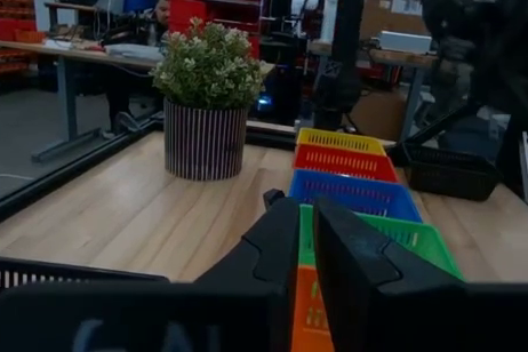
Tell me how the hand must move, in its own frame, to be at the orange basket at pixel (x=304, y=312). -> 1.2 cm to the right / 18.3 cm down / 15.2 cm forward
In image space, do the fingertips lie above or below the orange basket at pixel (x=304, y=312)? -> Above
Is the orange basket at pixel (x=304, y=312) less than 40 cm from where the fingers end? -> Yes
